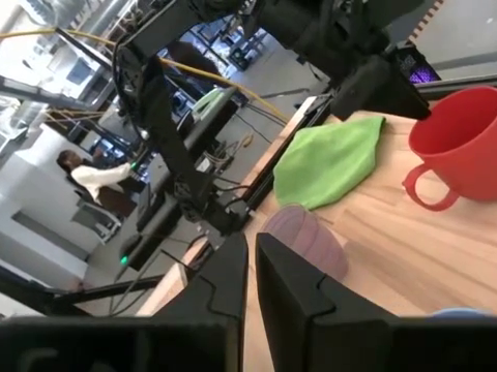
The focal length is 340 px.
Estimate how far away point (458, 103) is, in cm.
34.0
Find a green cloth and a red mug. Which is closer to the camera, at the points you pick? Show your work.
Green cloth: at (325, 164), depth ≈ 62.0 cm
Red mug: at (472, 143), depth ≈ 28.9 cm
Comparison: 28.9 < 62.0
Answer: red mug
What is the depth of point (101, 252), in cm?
513.2
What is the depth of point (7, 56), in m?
3.980
